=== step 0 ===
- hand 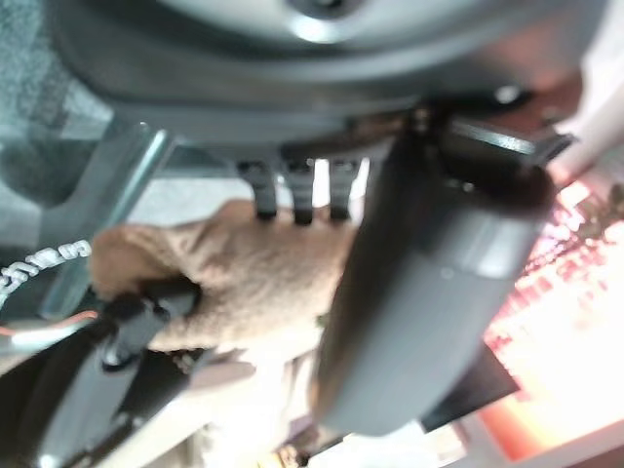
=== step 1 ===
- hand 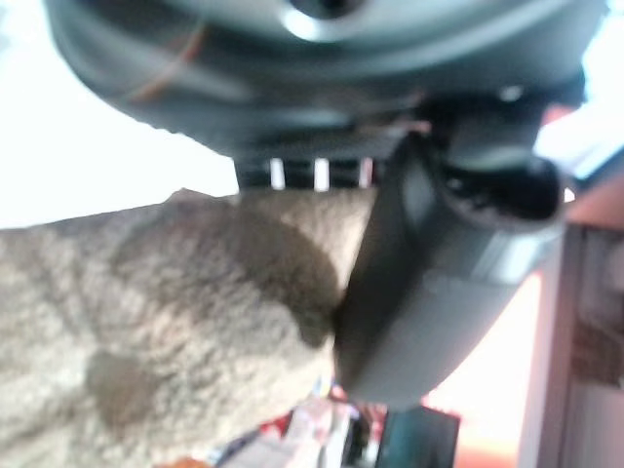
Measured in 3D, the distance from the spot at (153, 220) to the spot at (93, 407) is 5.5 centimeters.
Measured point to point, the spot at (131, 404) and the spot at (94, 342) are 2.1 centimeters apart.
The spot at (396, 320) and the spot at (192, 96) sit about 6.5 centimeters from each other.
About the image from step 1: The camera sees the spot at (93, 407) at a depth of 8.2 centimeters.
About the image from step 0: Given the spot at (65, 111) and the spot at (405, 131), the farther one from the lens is the spot at (65, 111).
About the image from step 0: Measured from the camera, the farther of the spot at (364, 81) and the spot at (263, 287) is the spot at (263, 287).
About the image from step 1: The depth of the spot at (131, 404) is 8.2 centimeters.
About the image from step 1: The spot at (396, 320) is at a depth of 6.5 centimeters.
